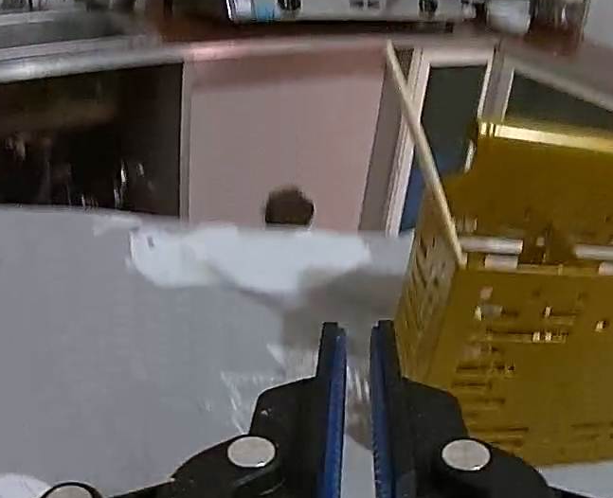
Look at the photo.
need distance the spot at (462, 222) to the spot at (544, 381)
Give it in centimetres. approximately 9.3 centimetres
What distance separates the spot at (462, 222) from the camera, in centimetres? approximately 29.7 centimetres
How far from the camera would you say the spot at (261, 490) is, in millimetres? approximately 75 millimetres
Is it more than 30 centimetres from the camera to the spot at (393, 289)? yes
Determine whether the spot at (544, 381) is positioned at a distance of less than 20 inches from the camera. yes
